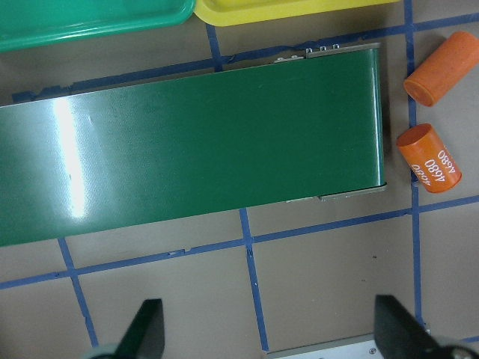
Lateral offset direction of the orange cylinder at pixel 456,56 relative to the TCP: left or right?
Right
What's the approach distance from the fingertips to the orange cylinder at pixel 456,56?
25.5 centimetres
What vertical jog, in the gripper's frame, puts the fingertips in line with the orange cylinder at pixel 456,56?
Up: 17.1 centimetres
